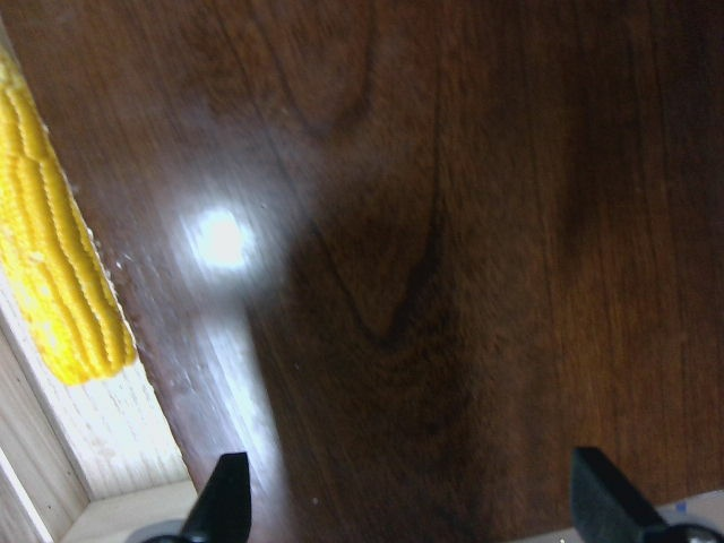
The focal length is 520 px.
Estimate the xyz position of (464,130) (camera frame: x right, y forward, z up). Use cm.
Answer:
(3.8, 20.1, 5.5)

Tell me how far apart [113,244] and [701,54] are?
0.234 metres

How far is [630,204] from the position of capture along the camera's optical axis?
21.0cm

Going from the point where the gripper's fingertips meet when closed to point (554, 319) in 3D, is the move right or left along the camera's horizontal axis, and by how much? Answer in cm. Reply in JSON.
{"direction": "right", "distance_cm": 6.8}

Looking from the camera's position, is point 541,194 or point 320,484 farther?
point 320,484

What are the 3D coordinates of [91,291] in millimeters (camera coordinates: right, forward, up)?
(-142, 271, -9)

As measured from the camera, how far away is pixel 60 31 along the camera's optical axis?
0.590ft

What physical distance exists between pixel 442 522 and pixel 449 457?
0.035 m

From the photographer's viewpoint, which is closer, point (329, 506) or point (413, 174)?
point (413, 174)

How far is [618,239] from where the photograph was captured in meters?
0.214

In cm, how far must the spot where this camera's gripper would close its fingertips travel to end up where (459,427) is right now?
7.9

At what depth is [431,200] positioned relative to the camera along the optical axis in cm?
20.7

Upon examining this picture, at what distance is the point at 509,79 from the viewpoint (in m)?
0.194

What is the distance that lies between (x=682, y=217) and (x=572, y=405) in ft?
0.301

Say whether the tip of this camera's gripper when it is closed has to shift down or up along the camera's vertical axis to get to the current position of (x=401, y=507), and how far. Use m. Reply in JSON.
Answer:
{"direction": "down", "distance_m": 0.051}

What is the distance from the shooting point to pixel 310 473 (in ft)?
0.780

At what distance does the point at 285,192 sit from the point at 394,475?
136 mm

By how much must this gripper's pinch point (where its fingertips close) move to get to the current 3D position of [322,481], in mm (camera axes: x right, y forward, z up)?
(-32, 78, -37)

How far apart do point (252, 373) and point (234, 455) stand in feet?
0.284

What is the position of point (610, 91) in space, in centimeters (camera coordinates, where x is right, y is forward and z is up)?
(9.2, 19.6, 6.8)

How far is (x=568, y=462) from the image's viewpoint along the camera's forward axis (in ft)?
0.789

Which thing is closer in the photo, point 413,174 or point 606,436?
point 413,174

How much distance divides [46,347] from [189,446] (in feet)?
0.341

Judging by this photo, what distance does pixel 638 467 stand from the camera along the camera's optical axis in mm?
243

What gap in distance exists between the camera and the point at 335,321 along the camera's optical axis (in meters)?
0.219
